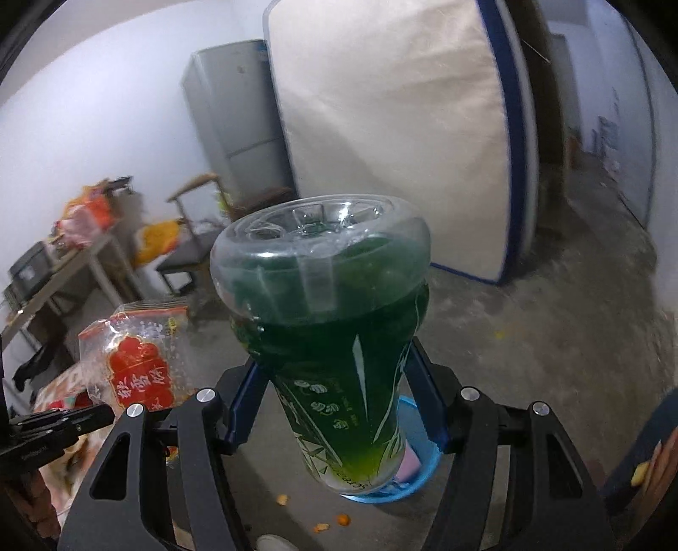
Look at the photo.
(1) If I'm looking through this camera, how far away is the spot at pixel (184, 269)? Give it in centimeters. Return JSON.
Solution: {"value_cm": 103}
(2) Of the spot at pixel (448, 281) and the spot at pixel (117, 236), which one is farther from the camera? Return JSON.
Solution: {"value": "spot at pixel (117, 236)"}
(3) What's nearer the camera in this picture, the spot at pixel (532, 291) or the spot at pixel (345, 317)? Return JSON.
Solution: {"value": "spot at pixel (345, 317)"}
(4) distance camera the spot at pixel (329, 80)
Give it in centimeters. Return JSON.
Solution: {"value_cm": 107}
(5) Can you estimate how far the spot at pixel (437, 246) is from the spot at pixel (329, 80)? Give it in centimeters. Return JSON.
Solution: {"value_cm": 102}
